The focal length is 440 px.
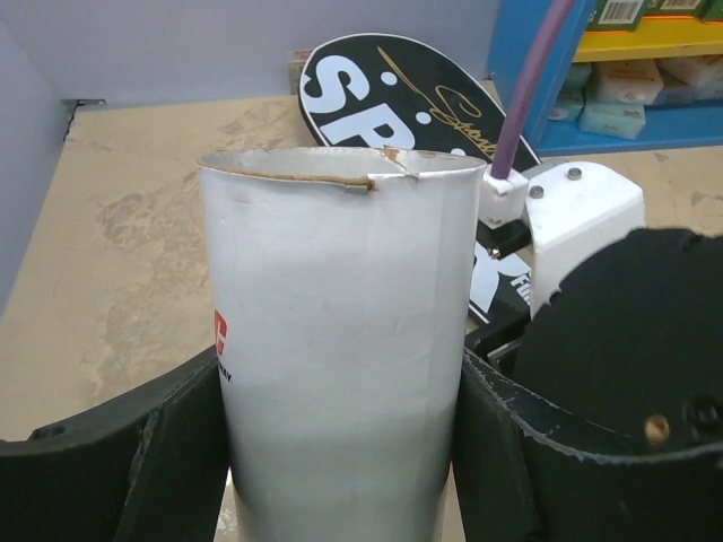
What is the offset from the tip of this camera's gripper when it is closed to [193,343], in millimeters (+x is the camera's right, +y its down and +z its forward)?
(-162, 43, 278)

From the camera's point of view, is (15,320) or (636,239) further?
(15,320)

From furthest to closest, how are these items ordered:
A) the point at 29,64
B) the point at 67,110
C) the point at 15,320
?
the point at 67,110
the point at 29,64
the point at 15,320

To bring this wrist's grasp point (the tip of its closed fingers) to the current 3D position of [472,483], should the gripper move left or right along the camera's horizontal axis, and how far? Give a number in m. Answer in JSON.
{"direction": "right", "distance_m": 0.033}

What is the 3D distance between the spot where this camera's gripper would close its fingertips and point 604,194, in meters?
0.12

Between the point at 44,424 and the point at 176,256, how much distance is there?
195 millimetres

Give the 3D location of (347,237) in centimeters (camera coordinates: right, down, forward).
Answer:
(-0.4, -0.6, 7.5)

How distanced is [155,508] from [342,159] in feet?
0.31

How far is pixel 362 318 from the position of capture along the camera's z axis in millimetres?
80

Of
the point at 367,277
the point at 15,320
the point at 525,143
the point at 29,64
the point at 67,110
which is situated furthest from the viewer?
the point at 67,110

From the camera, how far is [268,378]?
8.6cm

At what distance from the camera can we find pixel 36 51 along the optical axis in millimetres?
570

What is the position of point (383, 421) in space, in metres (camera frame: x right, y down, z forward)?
(0.003, 0.029, 0.088)

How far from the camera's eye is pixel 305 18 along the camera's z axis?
571mm

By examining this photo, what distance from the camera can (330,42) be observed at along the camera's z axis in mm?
558

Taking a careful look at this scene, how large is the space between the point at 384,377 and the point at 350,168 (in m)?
0.07

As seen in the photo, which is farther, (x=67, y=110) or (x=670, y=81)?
(x=67, y=110)

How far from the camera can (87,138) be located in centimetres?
57.8

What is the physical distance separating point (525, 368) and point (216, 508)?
0.09 m

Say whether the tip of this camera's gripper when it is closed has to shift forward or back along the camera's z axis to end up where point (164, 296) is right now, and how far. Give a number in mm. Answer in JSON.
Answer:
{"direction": "forward", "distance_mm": 305}

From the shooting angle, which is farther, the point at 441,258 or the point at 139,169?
the point at 139,169

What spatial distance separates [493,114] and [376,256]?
53.8 cm

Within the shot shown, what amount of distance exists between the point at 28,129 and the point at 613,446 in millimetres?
702

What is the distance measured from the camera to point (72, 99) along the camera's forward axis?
0.63m

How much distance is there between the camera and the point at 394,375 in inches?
3.37

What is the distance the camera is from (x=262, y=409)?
0.09 metres

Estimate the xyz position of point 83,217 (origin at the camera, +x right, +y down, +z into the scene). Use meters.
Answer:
(-0.334, -0.067, 0.509)
